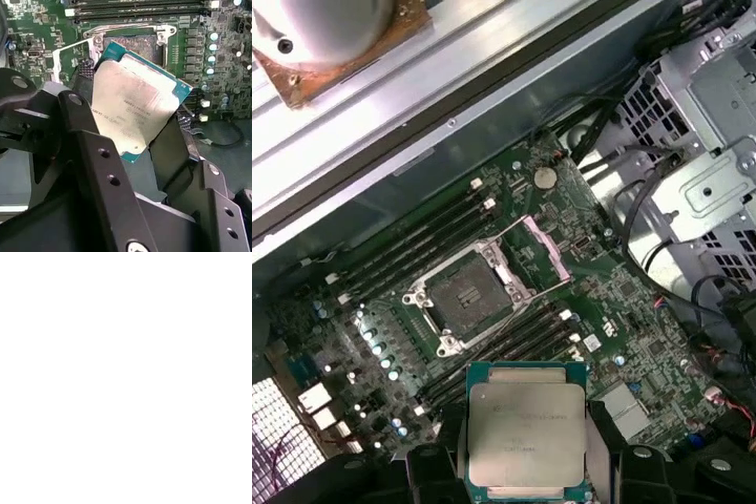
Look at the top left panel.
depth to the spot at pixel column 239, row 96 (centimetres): 39.2
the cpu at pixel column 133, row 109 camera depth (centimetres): 14.7
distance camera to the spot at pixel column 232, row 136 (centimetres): 37.9
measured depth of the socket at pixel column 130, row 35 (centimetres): 34.7
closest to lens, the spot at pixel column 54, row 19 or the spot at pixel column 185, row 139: spot at pixel column 185, row 139
